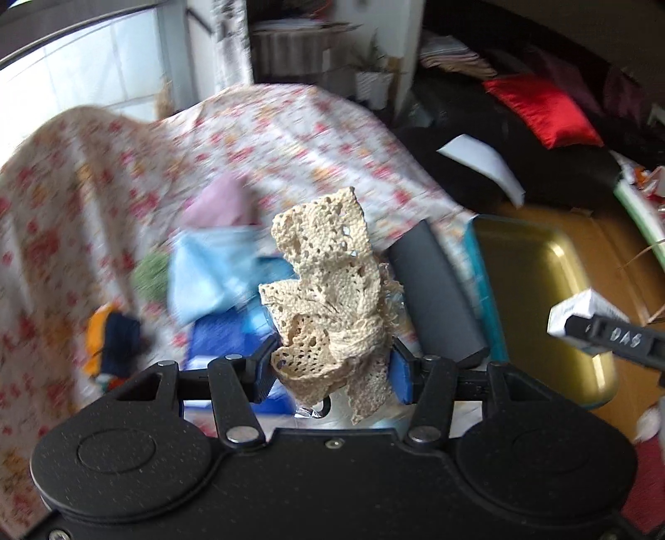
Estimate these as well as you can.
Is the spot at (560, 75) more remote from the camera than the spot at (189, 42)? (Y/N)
Y
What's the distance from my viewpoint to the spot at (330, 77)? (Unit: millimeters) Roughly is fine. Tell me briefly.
The range from the camera to the spot at (330, 77) is 807 mm.
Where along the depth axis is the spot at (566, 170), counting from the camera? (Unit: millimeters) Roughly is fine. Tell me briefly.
The camera sees the spot at (566, 170) at a depth of 888 mm.
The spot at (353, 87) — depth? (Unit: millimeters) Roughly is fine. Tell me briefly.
The camera is separated from the spot at (353, 87) by 990 mm.
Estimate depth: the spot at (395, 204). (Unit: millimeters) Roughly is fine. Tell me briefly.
The distance from the camera to the spot at (395, 204) is 426 mm.
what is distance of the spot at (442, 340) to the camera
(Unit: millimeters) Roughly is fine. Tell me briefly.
Relative to the camera, the spot at (442, 340) sits at a depth of 266 mm.
